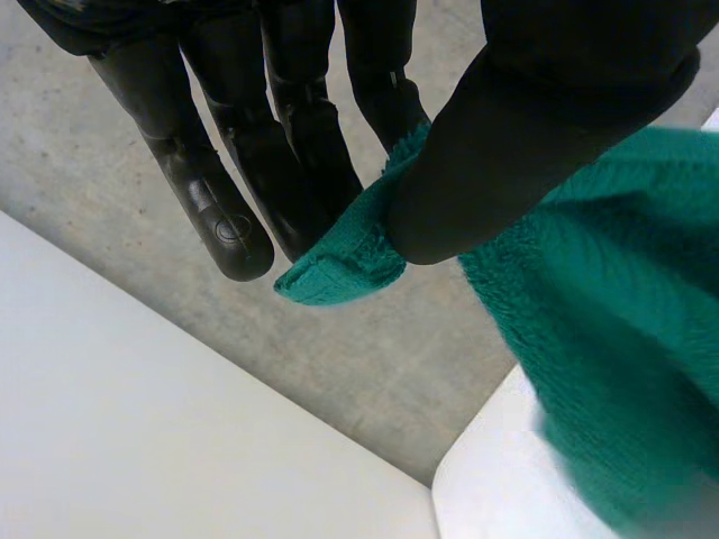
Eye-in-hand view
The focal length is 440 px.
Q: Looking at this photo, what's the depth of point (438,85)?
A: 57.6 centimeters.
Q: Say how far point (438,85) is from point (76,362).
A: approx 54.0 centimeters
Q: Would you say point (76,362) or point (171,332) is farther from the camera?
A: I think point (171,332).
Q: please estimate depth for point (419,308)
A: 62.8 centimeters, roughly.
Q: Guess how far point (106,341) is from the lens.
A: I'd estimate 51.7 centimeters.
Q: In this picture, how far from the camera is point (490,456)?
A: About 55.5 centimeters.
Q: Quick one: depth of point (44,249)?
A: Maybe 59.9 centimeters.
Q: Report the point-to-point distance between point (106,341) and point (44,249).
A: Looks like 19.3 centimeters.
